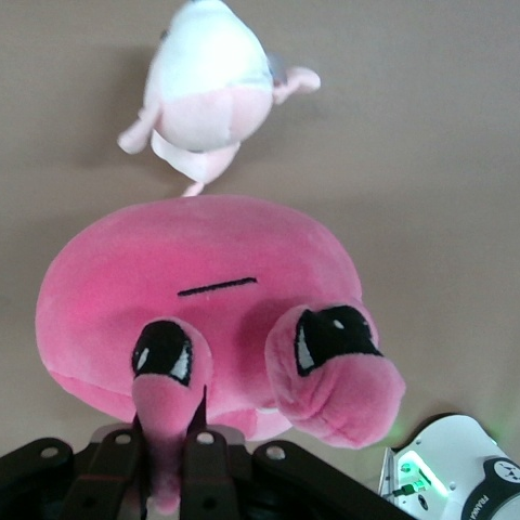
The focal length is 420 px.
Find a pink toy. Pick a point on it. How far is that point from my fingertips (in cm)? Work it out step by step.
Where the fingertips would meet: at (174, 423), depth ≈ 16.4 cm
Pink toy: at (222, 293), depth ≈ 18.7 cm
Ahead = object depth - fingertip depth = 18.7 - 16.4 = 2.3 cm
Right of the fingertips ≈ 2.0 cm
Down from the fingertips ≈ -5.0 cm
Distance = sqrt(ahead^2 + right^2 + down^2) = sqrt(2.3^2 + 2.0^2 + (-5.0)^2) = 5.9 cm
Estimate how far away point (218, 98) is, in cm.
29.7
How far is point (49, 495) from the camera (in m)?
0.106
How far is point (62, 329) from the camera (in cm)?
19.8
